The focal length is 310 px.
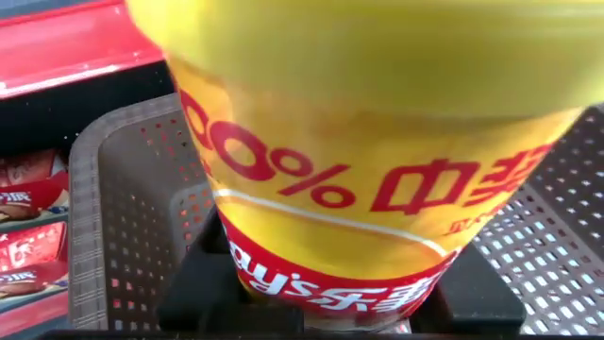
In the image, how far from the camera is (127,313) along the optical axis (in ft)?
0.528

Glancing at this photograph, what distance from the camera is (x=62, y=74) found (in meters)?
0.204

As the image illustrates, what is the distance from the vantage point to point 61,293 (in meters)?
0.447

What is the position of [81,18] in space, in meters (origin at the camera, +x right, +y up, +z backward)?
(-0.142, 0.098, -0.198)

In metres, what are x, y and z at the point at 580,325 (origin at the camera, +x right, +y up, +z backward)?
(0.191, -0.107, -0.210)

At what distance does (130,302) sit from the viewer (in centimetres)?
16.7

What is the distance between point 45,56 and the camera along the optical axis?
0.200 meters

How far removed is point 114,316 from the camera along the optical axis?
151 mm

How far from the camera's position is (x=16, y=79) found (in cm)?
19.9

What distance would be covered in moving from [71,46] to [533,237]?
362mm

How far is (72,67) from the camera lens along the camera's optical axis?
20.5cm

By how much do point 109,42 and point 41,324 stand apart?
19.30 inches

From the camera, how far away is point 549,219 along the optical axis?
24.7 cm

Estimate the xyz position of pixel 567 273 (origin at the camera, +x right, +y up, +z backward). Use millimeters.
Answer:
(197, -77, -226)
